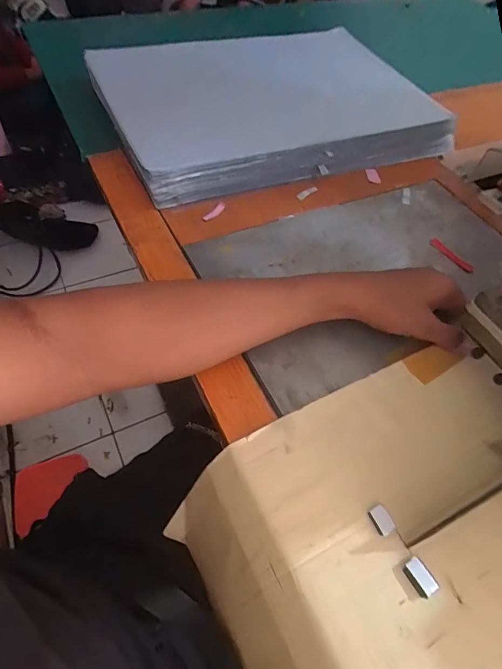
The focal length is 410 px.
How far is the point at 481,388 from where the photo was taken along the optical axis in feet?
1.312

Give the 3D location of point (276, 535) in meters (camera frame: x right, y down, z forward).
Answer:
(0.019, 0.151, 0.311)

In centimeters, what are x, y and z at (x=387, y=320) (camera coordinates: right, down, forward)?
(12.9, -1.4, 39.2)

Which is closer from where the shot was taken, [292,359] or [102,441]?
[292,359]

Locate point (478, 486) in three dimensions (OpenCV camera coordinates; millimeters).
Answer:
(184, 123, 335)

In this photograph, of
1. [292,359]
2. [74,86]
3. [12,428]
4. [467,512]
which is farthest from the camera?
[12,428]

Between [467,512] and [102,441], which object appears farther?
[102,441]

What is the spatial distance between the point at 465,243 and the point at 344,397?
30.5cm

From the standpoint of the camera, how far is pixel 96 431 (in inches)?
47.51

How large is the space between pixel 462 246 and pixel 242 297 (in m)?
0.334

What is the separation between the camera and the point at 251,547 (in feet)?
1.054

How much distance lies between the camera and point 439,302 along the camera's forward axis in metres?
0.397

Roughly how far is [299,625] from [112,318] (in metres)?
0.261

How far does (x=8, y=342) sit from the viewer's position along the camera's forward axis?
0.897 ft

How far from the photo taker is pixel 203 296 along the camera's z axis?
0.361m

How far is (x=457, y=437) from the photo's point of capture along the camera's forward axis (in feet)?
1.199

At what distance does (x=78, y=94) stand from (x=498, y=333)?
2.746 feet

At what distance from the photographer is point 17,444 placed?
3.741 ft

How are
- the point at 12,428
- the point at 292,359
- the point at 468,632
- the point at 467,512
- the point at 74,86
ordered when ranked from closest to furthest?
the point at 468,632 → the point at 467,512 → the point at 292,359 → the point at 74,86 → the point at 12,428

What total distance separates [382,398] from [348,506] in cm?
10.3

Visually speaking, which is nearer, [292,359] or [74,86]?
[292,359]

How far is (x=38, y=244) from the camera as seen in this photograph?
1.609 m

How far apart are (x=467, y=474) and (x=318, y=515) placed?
13.2 cm
